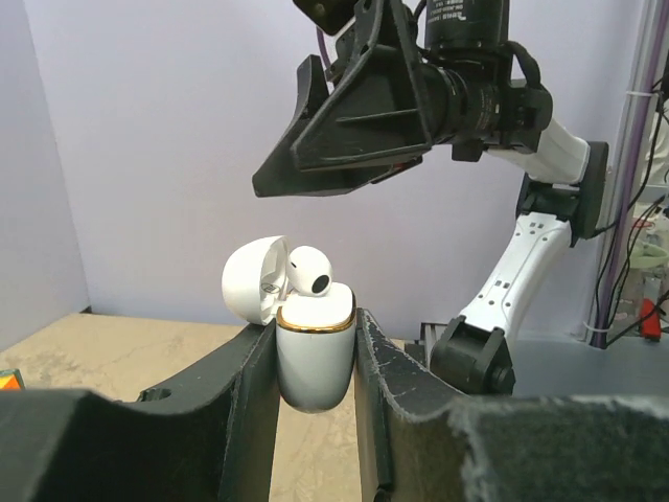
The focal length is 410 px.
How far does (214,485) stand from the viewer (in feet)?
0.20

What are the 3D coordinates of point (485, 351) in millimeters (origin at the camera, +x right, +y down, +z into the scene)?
(155, 105, 435)

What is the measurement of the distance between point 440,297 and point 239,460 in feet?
2.38

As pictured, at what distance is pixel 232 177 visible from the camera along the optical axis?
2.506ft

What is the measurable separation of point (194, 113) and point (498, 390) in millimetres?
665

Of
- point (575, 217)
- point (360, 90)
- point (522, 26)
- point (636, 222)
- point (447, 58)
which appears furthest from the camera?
point (636, 222)

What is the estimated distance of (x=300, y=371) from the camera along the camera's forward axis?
0.11 metres

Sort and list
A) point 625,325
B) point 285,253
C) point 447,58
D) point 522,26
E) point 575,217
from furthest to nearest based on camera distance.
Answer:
point 625,325
point 522,26
point 575,217
point 447,58
point 285,253

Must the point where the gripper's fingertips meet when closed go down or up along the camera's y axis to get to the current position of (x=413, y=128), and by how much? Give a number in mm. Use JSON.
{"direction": "up", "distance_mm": 95}

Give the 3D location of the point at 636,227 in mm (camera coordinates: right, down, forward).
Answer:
(483, -44, 660)

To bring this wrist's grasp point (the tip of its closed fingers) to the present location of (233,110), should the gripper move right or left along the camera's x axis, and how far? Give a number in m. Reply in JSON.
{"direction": "left", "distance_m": 0.183}

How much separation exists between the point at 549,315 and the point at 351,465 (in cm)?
47.4

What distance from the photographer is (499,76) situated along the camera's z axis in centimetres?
32.3

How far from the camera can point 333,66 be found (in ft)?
0.94

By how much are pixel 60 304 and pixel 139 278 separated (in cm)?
16.1

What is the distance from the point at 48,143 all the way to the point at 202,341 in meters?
0.49

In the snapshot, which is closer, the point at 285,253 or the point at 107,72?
the point at 285,253

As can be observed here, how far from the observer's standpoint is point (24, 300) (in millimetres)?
752

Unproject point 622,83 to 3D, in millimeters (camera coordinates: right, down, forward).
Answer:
(424, -258, 607)

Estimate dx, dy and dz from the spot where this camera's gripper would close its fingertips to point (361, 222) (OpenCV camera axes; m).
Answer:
(0.045, -0.083, 0.600)

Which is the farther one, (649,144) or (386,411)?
(649,144)

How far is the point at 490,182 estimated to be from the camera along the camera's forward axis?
0.69m

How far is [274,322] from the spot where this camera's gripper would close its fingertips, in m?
0.03

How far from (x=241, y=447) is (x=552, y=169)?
50.0 cm

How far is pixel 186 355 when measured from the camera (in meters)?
0.70

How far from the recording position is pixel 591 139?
25.10 inches

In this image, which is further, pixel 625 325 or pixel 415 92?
pixel 625 325
